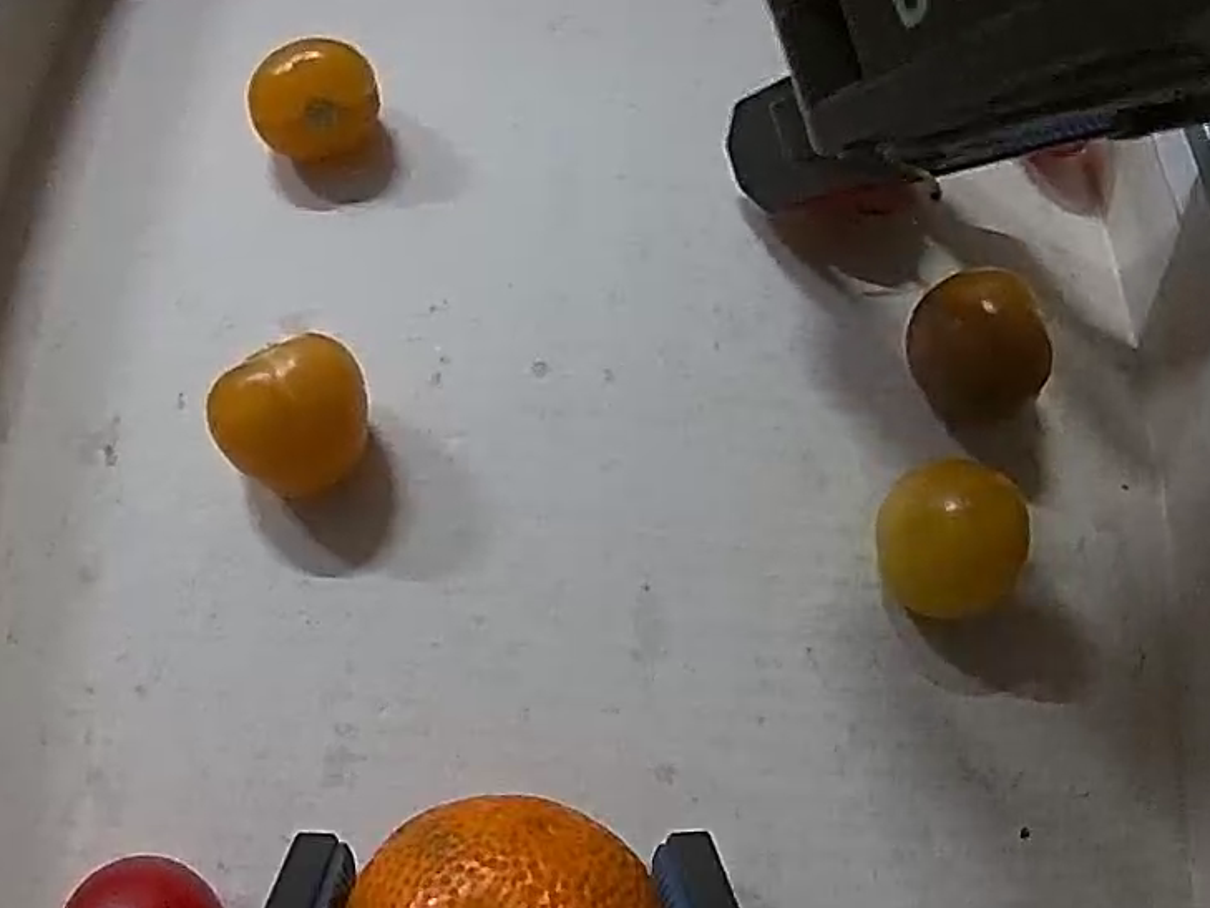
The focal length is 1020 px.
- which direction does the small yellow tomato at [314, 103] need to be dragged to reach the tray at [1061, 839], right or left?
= right
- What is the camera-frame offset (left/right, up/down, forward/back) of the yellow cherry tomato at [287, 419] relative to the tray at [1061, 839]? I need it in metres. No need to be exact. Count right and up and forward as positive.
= [-0.11, 0.06, -0.01]
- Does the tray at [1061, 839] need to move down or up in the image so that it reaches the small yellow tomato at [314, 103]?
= up
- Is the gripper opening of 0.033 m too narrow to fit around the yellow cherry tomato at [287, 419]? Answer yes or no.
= no
